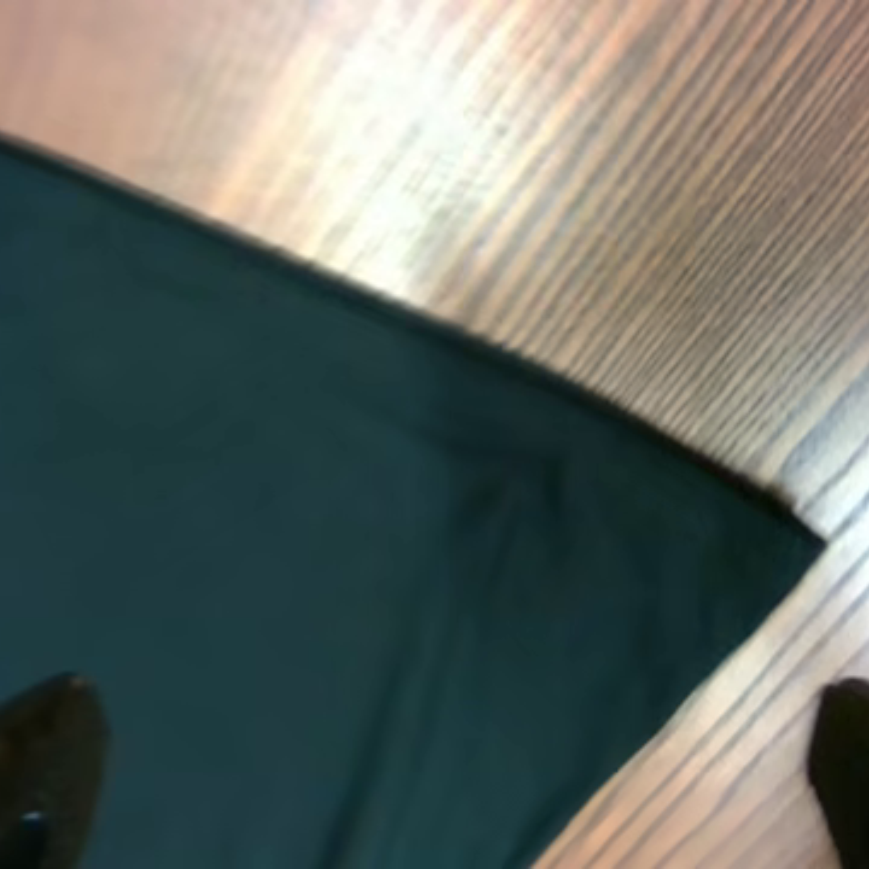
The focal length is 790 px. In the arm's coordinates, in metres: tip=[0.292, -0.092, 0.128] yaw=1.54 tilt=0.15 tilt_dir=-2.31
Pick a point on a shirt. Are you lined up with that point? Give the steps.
Shirt: at (126, 483)
Spot straight below the gripper: (515, 399)
Gap right in the image ≈ -0.124 m
Gap up in the image ≈ -0.035 m
Image right, in the arm's axes = (cos(yaw), sin(yaw)) = (cos(1.54), sin(1.54)) = (0.031, 1.000)
Image up, in the arm's axes = (-sin(yaw), cos(yaw)) = (-1.000, 0.031)
Move = gap right · image right + gap up · image up = -0.124 · (0.031, 1.000) + (-0.035) · (-1.000, 0.031) = (0.031, -0.125) m
New position = tip + move = (0.292, -0.092) + (0.031, -0.125) = (0.323, -0.217) m
Length of the move = √(0.031² + (-0.125)²) = 0.129 m
Lined up (within 0.02 m)? 0.129 ≥ 0.02, so no
